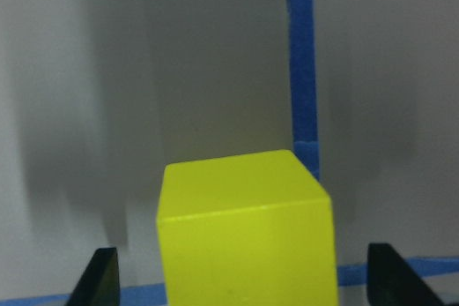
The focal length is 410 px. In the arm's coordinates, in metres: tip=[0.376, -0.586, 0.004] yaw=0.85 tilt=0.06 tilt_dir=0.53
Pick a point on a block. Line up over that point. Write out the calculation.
Block: pixel (246, 221)
Spot straight below the gripper: (237, 243)
Error right in the picture ≈ -0.004 m
Error up in the picture ≈ 0.031 m
Picture right, in the arm's axes = (cos(yaw), sin(yaw)) = (cos(0.85), sin(0.85)) = (0.660, 0.751)
Picture up, in the arm's axes = (-sin(yaw), cos(yaw)) = (-0.751, 0.660)
Move = error right × picture right + error up × picture up = -0.004 × (0.660, 0.751) + 0.031 × (-0.751, 0.660) = (-0.026, 0.017) m
Goal = tip + move = (0.376, -0.586) + (-0.026, 0.017) = (0.350, -0.569) m
Length of the move = √((-0.026)² + 0.017²) = 0.031 m
Lined up already (within 0.02 m)? 0.031 ≥ 0.02, so no
